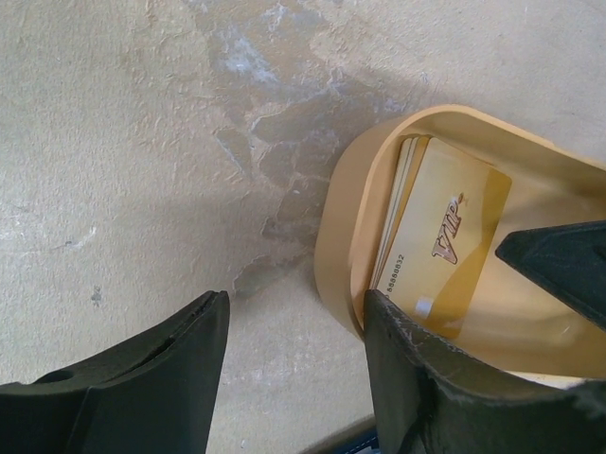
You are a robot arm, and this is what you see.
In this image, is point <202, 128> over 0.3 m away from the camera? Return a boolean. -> False
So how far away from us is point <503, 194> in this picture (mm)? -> Around 199 mm.
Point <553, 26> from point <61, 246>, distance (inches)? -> Just about 10.3 in.
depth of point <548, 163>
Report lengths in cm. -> It's roughly 18.2 cm from the lens.
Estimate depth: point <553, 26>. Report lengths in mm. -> It's 216 mm away.
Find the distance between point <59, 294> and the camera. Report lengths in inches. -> The depth is 6.0 in.
